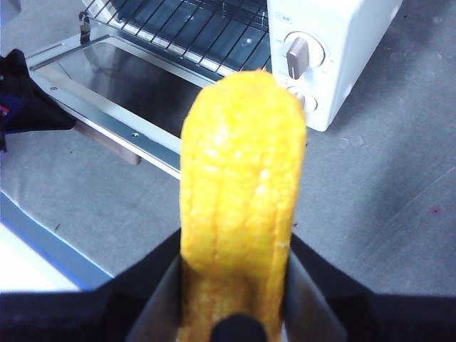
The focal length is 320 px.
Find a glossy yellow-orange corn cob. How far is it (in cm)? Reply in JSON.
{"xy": [241, 207], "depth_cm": 8.9}
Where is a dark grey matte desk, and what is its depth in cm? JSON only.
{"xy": [385, 184], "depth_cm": 37.2}
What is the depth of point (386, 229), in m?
0.35
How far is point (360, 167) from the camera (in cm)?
38.3
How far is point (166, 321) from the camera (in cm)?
9.5
